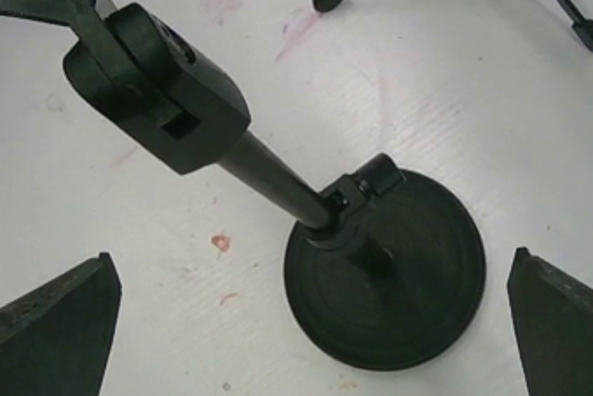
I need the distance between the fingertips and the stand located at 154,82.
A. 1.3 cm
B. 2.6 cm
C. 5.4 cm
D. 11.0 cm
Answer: C
